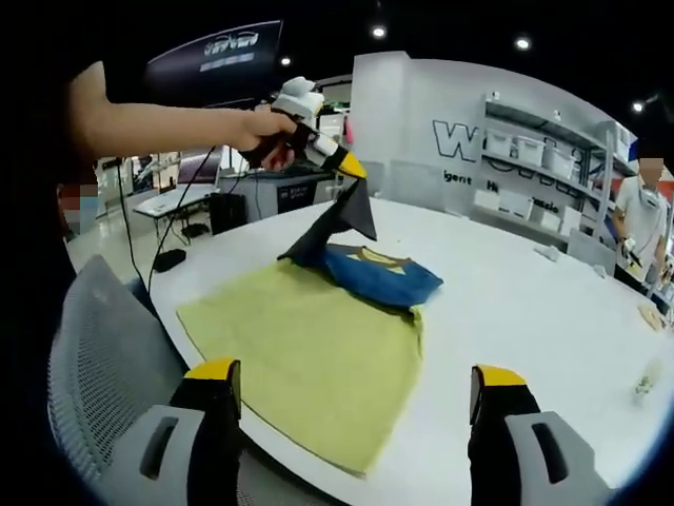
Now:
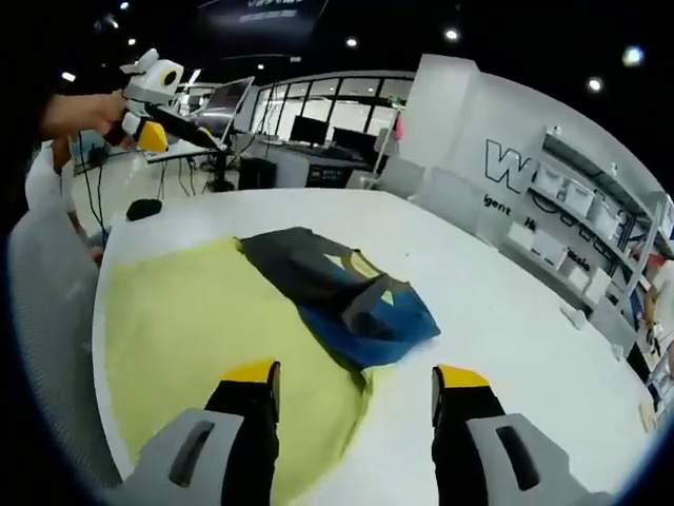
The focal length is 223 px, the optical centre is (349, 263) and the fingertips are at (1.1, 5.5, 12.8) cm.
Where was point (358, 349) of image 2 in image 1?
[399, 300]
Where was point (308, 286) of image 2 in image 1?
[347, 276]
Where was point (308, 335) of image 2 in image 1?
[362, 305]
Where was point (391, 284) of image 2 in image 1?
[398, 262]
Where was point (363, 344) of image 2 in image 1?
[400, 297]
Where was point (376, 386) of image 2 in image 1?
[421, 314]
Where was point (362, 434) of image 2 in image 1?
[425, 345]
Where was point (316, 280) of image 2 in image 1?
[350, 272]
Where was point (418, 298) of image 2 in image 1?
[420, 266]
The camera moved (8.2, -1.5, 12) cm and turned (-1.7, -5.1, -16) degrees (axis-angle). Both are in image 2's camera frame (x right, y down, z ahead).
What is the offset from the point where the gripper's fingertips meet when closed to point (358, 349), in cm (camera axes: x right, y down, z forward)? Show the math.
Same point in image 1: (399, 300)
Lens distortion: small
Without the rotation = (399, 300) rotated by (1.7, 5.1, 16) degrees = (408, 309)
Disparity in x = 408 − 358 = 50 px
Pixels from centre = 408 − 349 = 59 px
Depth = (focal length × move right − pixels from centre × move ahead) ÷ disparity = (223 × 8.2 − 59 × 12) ÷ 50 = (1828.6 − 708) ÷ 50 = 1120.6 ÷ 50 = 22.4 cm
Right of the camera ≈ 0.9 cm
Down from the camera ≈ 9.1 cm
From the fingertips = (right, down, depth) − fingertips = (0.9, 9.1, 22.4) − (1.1, 5.5, 12.8) = (-0.2, 3.6, 9.6) cm
Between the fingers? no
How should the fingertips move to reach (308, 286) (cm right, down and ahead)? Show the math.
Same point in image 1: (347, 276)
Lens distortion: small
Without the rotation = (347, 276) rotated by (1.7, 5.1, 16) degrees = (364, 271)
Disparity in x = 364 − 308 = 56 px
Pixels from centre = 364 − 349 = 15 px
Depth = (focal length × move right − pixels from centre × move ahead) ÷ disparity = (223 × 8.2 − 15 × 12) ÷ 56 = (1828.6 − 180) ÷ 56 = 1648.6 ÷ 56 = 29.4 cm
Right of the camera ≈ -5.6 cm
Down from the camera ≈ 3.1 cm
From the fingertips = (right, down, depth) − fingertips = (-5.6, 3.1, 29.4) − (1.1, 5.5, 12.8) = (-6.7, -2.4, 16.6) cm
Between the fingers? no
